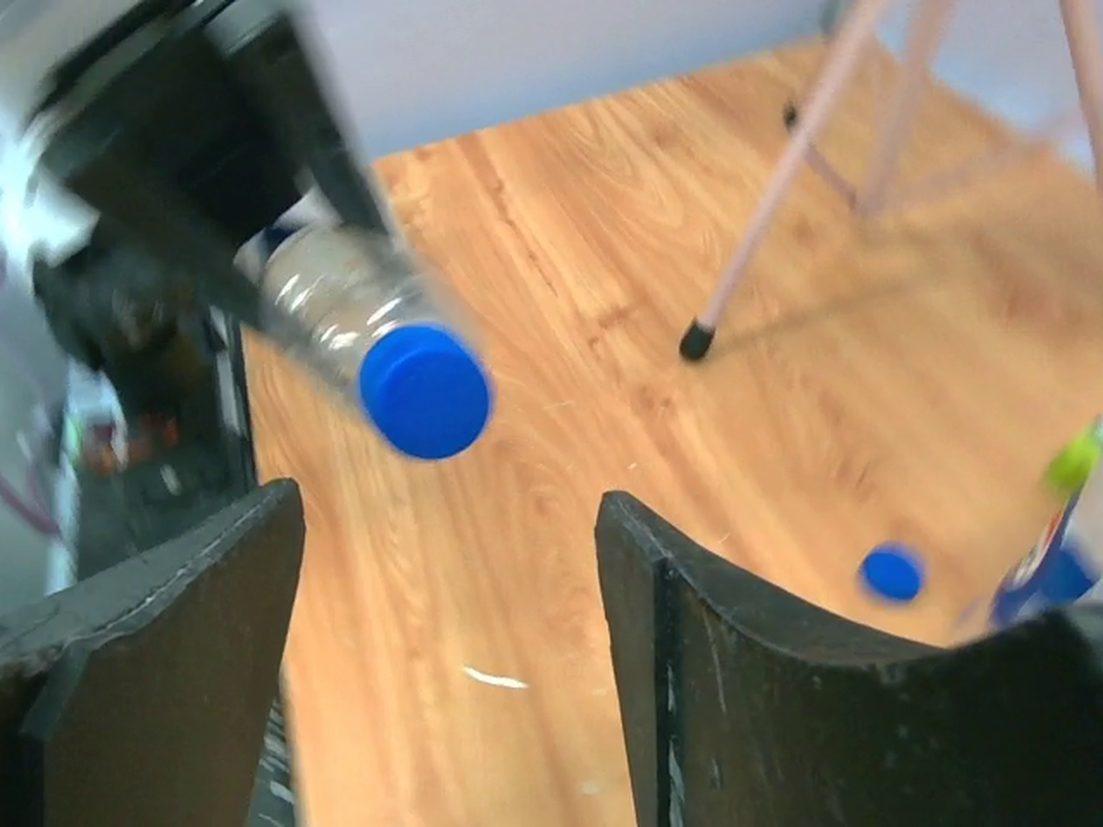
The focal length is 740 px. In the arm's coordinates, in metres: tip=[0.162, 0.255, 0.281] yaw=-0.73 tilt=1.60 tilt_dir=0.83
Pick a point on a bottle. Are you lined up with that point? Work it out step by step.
Bottle: at (354, 317)
Spot straight below the gripper: (543, 822)
Gap right in the image ≈ -0.029 m
Gap up in the image ≈ 0.065 m
Image right, in the arm's axes = (cos(yaw), sin(yaw)) = (cos(-0.73), sin(-0.73)) = (0.745, -0.667)
Image up, in the arm's axes = (-sin(yaw), cos(yaw)) = (0.667, 0.745)
Move = gap right × image right + gap up × image up = -0.029 × (0.745, -0.667) + 0.065 × (0.667, 0.745) = (0.022, 0.068) m
Goal = tip + move = (0.162, 0.255) + (0.022, 0.068) = (0.184, 0.323) m
Distance to move = √(0.022² + 0.068²) = 0.071 m
Lined up (within 0.02 m)? 0.071 ≥ 0.02, so no
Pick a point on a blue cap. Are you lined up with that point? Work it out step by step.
Blue cap: at (426, 395)
Spot straight below the gripper: (543, 822)
Gap right in the image ≈ -0.007 m
Gap up in the image ≈ 0.032 m
Image right, in the arm's axes = (cos(yaw), sin(yaw)) = (cos(-0.73), sin(-0.73)) = (0.745, -0.667)
Image up, in the arm's axes = (-sin(yaw), cos(yaw)) = (0.667, 0.745)
Move = gap right × image right + gap up × image up = -0.007 × (0.745, -0.667) + 0.032 × (0.667, 0.745) = (0.016, 0.029) m
Goal = tip + move = (0.162, 0.255) + (0.016, 0.029) = (0.178, 0.284) m
Distance to move = √(0.016² + 0.029²) = 0.033 m
Lined up (within 0.02 m)? 0.033 ≥ 0.02, so no
